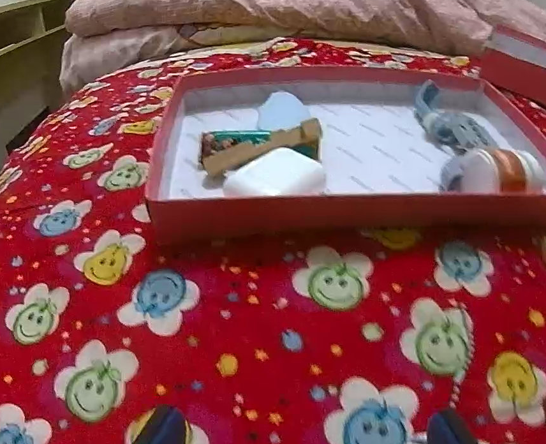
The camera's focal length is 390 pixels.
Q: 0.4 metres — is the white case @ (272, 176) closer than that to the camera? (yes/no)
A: yes
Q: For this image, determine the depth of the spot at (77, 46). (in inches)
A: 29.2 inches or so.
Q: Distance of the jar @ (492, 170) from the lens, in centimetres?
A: It's roughly 20.3 centimetres from the lens.
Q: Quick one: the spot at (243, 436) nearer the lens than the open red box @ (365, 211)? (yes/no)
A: yes
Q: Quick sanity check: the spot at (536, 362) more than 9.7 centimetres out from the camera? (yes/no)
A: yes
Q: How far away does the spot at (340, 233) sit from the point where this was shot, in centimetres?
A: 21.3 centimetres.
